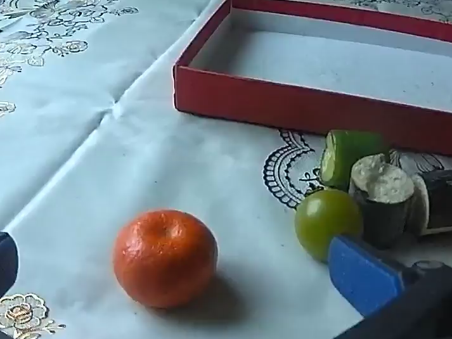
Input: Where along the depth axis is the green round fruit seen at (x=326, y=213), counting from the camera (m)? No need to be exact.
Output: That's 0.21 m.
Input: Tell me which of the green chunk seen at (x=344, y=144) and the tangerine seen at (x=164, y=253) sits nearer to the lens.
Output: The tangerine is nearer.
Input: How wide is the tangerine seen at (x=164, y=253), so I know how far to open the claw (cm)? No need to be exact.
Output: Looks like 4 cm.
